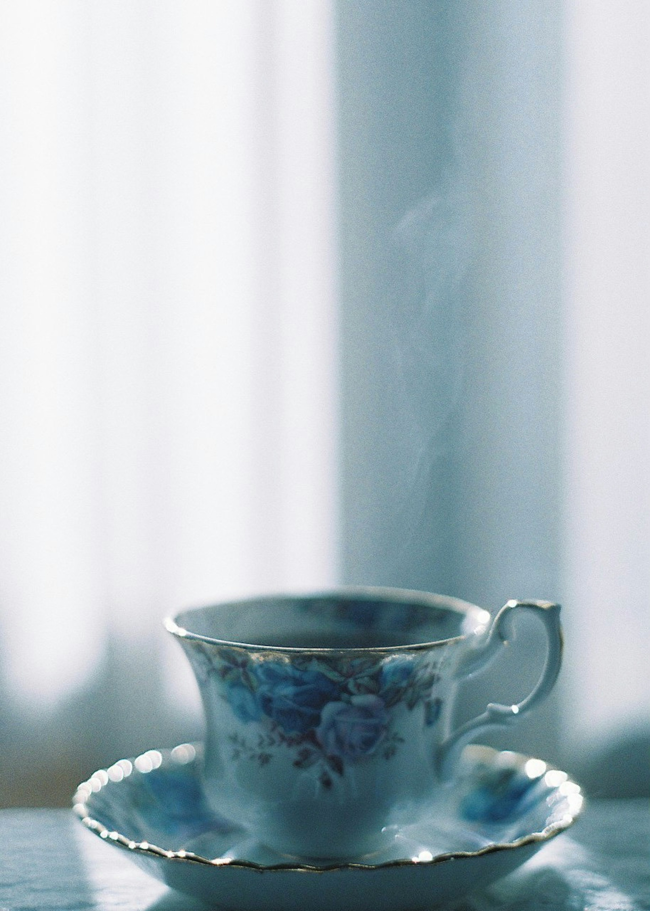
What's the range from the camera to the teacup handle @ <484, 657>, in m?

Around 0.406 meters.

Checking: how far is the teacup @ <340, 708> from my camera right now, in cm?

Around 37.6 centimeters.

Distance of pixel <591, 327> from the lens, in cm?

Around 48.3 centimeters.

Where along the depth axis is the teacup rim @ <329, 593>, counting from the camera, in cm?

Around 43.9 centimeters.

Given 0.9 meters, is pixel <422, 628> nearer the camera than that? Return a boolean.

True

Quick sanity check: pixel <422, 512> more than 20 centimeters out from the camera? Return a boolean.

True

